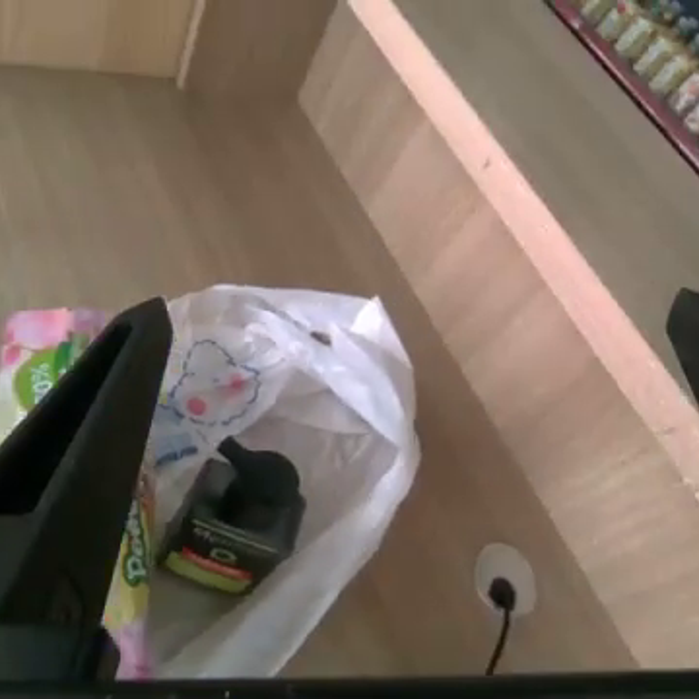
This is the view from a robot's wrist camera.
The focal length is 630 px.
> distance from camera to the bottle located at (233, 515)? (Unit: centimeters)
32.2 cm
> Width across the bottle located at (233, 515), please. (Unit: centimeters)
6.0 cm
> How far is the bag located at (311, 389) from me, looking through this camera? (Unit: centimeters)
47.7 cm
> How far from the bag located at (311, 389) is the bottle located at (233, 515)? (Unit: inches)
6.5 in
